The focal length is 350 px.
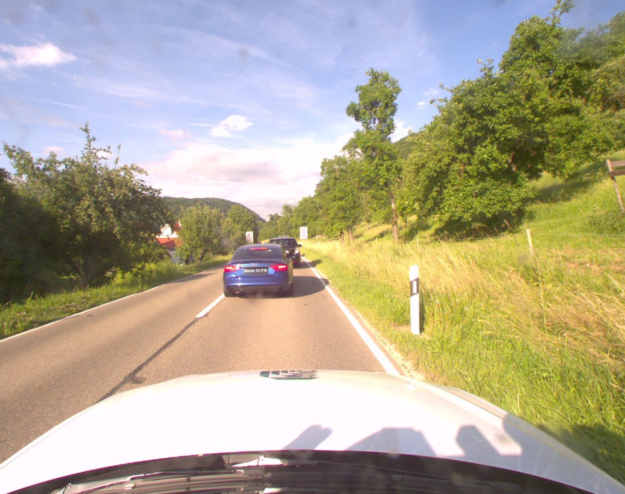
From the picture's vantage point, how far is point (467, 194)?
570 inches

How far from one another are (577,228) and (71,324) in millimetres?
14065

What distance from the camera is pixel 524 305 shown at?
4.95 metres

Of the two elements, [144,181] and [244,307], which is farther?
[144,181]

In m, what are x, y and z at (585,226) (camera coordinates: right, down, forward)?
(8.15, -0.63, 11.34)

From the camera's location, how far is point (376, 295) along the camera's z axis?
25.9ft

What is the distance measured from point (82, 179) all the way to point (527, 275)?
16.5 meters

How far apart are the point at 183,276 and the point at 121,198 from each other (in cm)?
450

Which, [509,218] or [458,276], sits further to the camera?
[509,218]

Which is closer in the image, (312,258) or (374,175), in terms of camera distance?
(374,175)

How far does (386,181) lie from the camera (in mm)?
19115

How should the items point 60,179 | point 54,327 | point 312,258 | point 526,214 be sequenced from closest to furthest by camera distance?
point 54,327 → point 60,179 → point 526,214 → point 312,258

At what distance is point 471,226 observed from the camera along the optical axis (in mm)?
19059

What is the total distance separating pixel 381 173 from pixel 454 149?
4.21 m

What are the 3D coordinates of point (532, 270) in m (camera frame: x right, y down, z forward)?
(3.80, 0.39, 6.53)

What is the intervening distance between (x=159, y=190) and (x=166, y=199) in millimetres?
714

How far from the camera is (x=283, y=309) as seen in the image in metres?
7.84

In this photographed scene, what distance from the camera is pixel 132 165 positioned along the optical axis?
1551cm

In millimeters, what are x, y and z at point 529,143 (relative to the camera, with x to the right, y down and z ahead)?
(8754, -4170, 15037)

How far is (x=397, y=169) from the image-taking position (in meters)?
19.2

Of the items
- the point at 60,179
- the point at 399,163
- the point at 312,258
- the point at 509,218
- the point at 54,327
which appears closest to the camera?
the point at 54,327

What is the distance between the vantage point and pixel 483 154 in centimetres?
1325

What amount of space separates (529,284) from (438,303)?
5.61 ft
